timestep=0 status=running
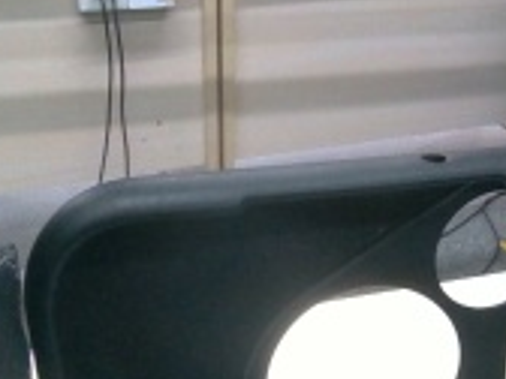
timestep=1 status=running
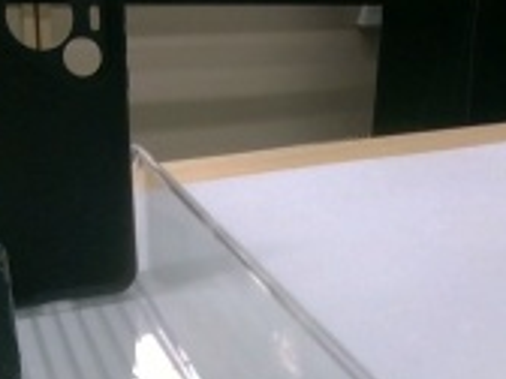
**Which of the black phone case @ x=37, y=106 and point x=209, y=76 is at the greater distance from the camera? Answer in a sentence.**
I think point x=209, y=76.

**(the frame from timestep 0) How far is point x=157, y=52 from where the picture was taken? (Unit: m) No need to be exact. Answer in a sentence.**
The camera is 1.3 meters from point x=157, y=52.

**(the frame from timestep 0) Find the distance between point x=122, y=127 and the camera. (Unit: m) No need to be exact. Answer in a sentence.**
It's about 1.3 meters away.

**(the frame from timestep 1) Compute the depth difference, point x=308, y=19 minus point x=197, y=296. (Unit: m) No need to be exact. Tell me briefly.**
Roughly 1.6 meters.

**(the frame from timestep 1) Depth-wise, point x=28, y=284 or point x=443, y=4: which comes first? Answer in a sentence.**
Point x=28, y=284 is the nearer one.

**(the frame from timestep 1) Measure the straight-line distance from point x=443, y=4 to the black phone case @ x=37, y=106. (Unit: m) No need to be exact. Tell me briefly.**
Around 1.5 meters, point to point.

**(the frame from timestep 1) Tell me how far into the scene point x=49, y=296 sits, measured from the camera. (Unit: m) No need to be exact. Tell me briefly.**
About 0.3 meters from the camera.

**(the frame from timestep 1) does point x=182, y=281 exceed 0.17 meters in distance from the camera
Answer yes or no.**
yes

